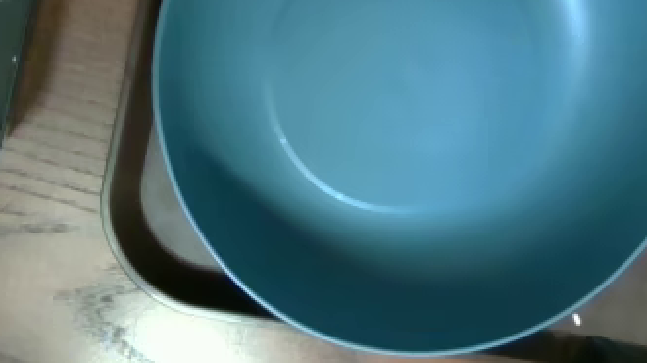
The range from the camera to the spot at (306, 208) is 27.5 cm.
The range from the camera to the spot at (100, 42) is 24.6 cm.
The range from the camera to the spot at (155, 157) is 25.8 cm.
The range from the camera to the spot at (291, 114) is 26.5 cm.
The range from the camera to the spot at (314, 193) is 27.5 cm.
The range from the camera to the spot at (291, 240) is 26.7 cm.
